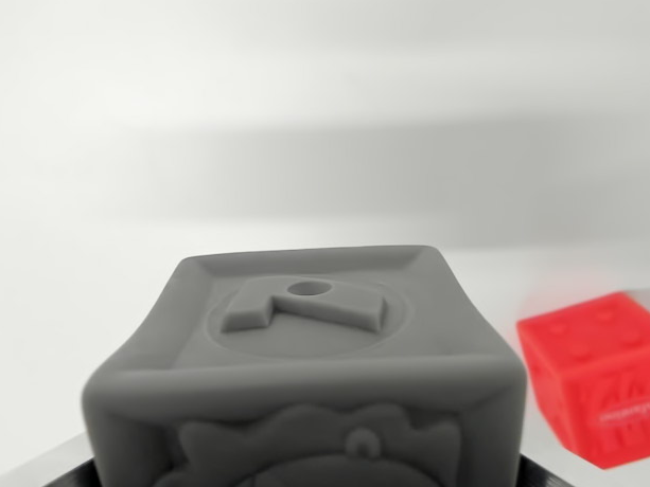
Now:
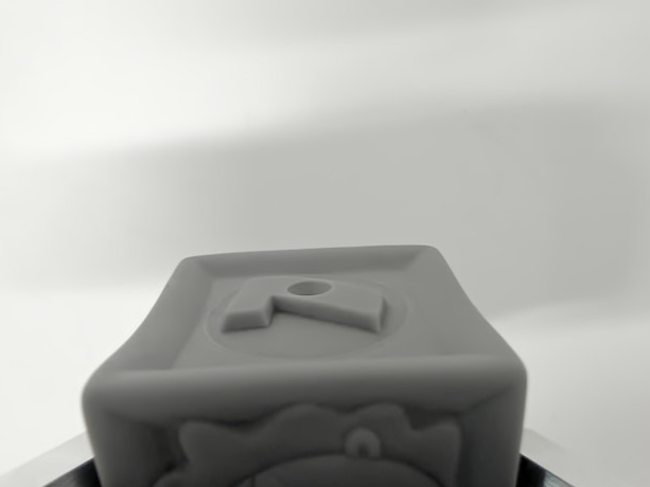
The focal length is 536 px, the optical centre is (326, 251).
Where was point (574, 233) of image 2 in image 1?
[407, 160]
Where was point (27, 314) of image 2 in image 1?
[21, 176]
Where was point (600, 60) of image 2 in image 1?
[427, 42]
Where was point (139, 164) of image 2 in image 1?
[113, 75]
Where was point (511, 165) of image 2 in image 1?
[367, 107]
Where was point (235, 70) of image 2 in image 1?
[186, 18]
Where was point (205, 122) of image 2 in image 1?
[161, 51]
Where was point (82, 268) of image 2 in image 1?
[65, 146]
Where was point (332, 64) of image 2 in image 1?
[251, 22]
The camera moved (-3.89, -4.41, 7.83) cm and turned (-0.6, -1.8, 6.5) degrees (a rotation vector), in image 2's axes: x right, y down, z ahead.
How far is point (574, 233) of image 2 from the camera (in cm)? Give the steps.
In image 1: (407, 160)
Lens distortion: small
Without the rotation = (407, 160) rotated by (0.6, 1.8, -6.5) degrees = (413, 144)
Shift in x = 413 − 574 = -161 px
Pixels from centre = 413 − 326 = 87 px
Depth = (focal length × move right − pixels from centre × move ahead) ÷ shift = (536 × (-3.89) − 87 × 7.83) ÷ (-161) = (-2085.04 − 681.21) ÷ (-161) = -2766.25 ÷ (-161) = 17.2 cm
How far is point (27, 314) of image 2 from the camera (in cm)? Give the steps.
In image 1: (21, 176)
Lens distortion: small
Without the rotation = (21, 176) rotated by (0.6, 1.8, -6.5) degrees = (36, 205)
Shift in y = 205 − 314 = -109 px
Pixels from centre = 205 − 251 = -46 px
Depth = (focal length × move down − pixels from centre × move ahead) ÷ shift = (536 × (-4.41) − (-46) × 7.83) ÷ (-109) = (-2363.76 − (-360.18)) ÷ (-109) = -2003.58 ÷ (-109) = 18.4 cm
